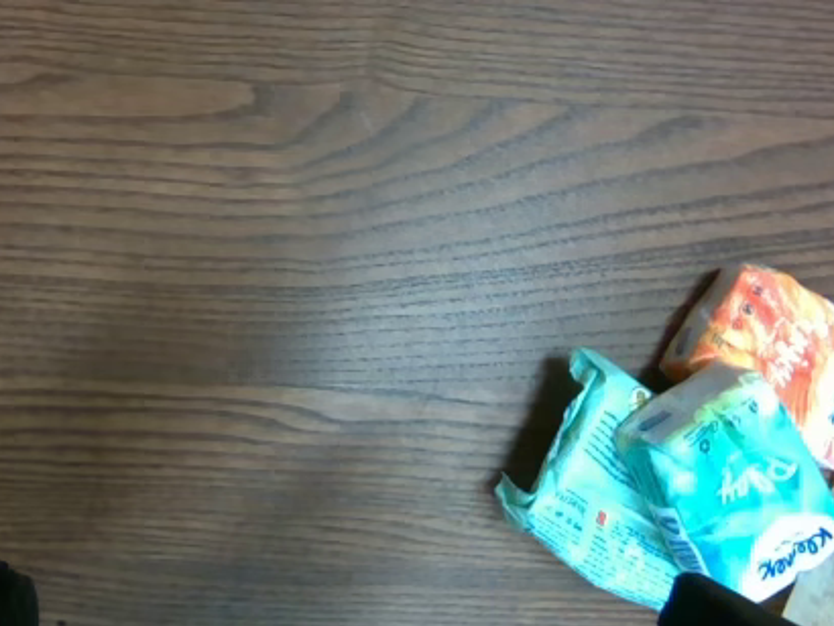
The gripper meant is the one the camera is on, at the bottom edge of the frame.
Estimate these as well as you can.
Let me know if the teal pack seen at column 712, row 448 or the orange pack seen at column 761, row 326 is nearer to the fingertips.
The teal pack.
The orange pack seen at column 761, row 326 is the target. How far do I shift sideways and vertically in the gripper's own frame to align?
6.3 inches to the right, then 0.9 inches down.
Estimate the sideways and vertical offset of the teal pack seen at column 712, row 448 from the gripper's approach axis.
4.9 inches to the right, then 1.9 inches down.
